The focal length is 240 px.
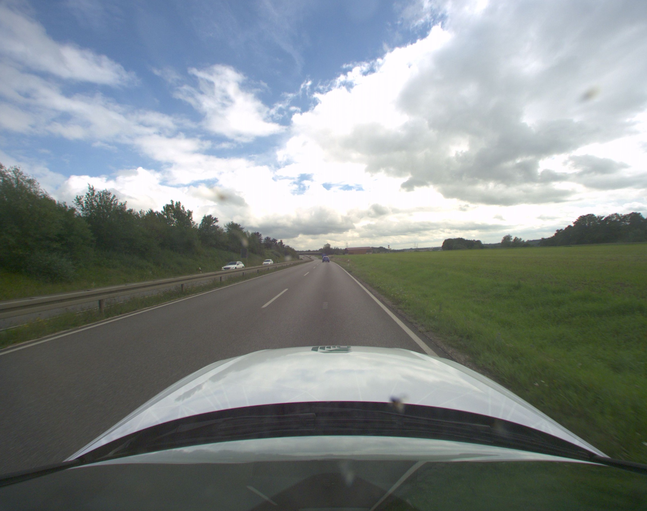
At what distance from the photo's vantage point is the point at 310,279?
1603 cm

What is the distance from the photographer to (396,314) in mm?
6156

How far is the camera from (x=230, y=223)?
2654 inches

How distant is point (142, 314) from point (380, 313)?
6725 millimetres

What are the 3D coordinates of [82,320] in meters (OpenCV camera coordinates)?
(-6.36, 1.70, 6.29)

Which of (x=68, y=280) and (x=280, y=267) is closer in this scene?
(x=68, y=280)

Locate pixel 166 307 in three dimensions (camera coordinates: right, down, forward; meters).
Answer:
(-5.29, 1.71, 7.90)

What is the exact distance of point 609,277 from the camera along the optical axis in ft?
28.6

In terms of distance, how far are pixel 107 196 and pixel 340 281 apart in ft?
96.2

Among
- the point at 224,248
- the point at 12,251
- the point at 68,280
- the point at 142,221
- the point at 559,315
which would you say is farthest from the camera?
the point at 224,248

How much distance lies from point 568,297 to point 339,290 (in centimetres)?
716

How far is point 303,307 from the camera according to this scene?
723cm

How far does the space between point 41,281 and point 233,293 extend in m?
17.5

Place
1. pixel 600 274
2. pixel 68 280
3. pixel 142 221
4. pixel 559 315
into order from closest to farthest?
pixel 559 315 → pixel 600 274 → pixel 68 280 → pixel 142 221

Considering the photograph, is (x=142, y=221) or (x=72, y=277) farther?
(x=142, y=221)

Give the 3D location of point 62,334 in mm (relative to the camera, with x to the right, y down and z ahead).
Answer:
(-5643, 1696, 5143)

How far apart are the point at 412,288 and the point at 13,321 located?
12984 mm

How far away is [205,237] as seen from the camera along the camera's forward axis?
55.0 m

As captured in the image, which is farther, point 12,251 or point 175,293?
point 12,251

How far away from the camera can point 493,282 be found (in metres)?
9.48

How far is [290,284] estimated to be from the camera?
13.1 meters

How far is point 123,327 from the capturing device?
5.59 m

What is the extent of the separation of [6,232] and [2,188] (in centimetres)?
284
